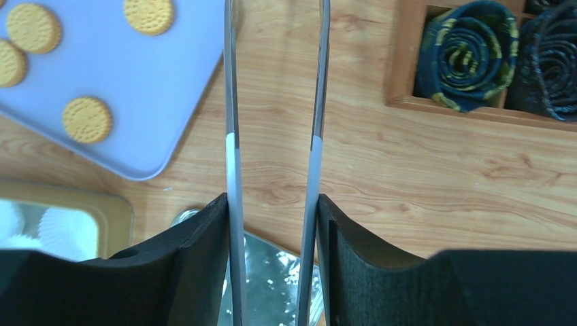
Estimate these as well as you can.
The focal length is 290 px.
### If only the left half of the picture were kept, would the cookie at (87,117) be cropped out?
no

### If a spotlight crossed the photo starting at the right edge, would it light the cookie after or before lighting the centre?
after

